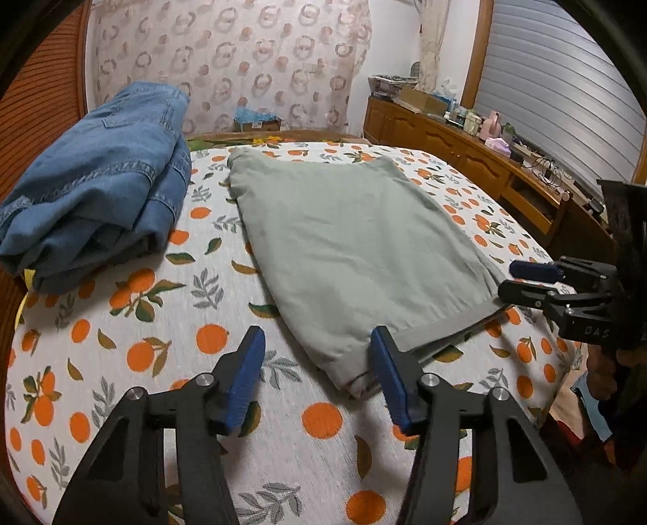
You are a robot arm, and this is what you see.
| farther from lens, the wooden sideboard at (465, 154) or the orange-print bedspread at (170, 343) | wooden sideboard |
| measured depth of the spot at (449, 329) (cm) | 15.0 |
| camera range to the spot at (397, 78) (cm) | 149.2 |
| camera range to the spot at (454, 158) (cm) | 123.5 |
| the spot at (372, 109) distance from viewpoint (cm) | 181.9 |
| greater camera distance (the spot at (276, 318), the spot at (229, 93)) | spot at (229, 93) |
